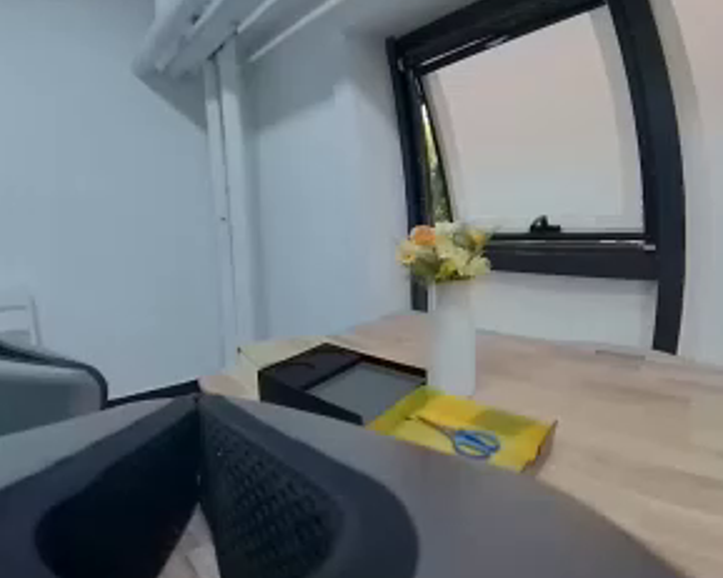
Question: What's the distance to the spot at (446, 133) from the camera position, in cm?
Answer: 162.2 centimeters

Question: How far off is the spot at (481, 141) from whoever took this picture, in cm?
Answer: 152.7 centimeters

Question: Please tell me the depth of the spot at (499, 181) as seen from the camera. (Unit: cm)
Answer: 154.1 centimeters

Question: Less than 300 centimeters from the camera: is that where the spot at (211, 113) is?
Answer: yes

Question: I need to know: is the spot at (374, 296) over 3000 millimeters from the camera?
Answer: no

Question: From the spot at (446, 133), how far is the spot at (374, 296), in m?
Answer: 0.758 meters

